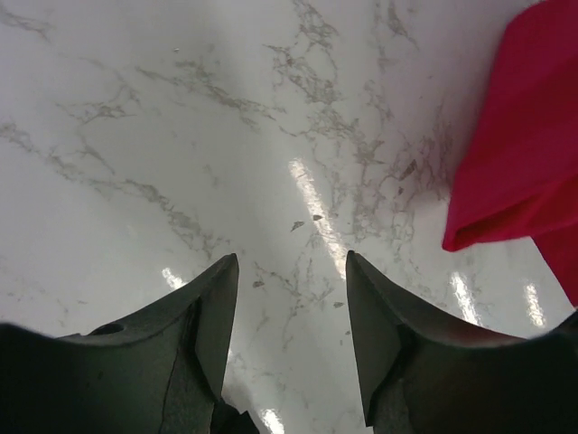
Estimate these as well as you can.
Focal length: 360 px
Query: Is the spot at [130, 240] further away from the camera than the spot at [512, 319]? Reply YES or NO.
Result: NO.
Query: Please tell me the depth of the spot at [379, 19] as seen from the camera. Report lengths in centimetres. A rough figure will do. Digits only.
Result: 32
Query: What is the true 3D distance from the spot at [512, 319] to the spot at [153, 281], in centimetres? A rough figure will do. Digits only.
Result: 42
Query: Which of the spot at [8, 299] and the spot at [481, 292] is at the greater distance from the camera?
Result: spot at [481, 292]
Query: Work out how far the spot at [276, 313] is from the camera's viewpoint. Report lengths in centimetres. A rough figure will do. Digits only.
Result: 32
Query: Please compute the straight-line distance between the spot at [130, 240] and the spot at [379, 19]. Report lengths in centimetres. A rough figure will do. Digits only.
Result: 29
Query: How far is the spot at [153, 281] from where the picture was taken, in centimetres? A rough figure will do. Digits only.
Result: 28
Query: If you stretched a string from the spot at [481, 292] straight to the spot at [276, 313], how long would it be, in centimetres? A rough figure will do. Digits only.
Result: 25
